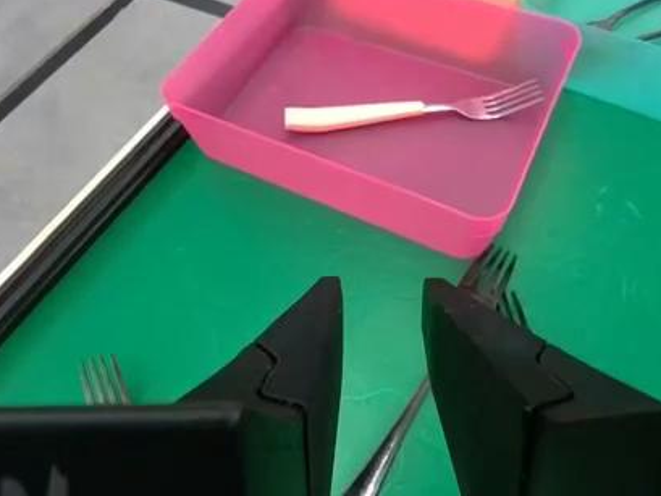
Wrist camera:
Prompt: Is the dark fork at (391, 448) a place that the pink bin at (336, 73) reaches by moving closer to the camera or farther from the camera?
Response: closer

Prompt: which way does the dark fork at (391, 448) move in the image to get to the pink bin at (336, 73), up or down?
Response: up

Prompt: Is the gripper to the right of the dark fork at (391, 448)?
Response: No.

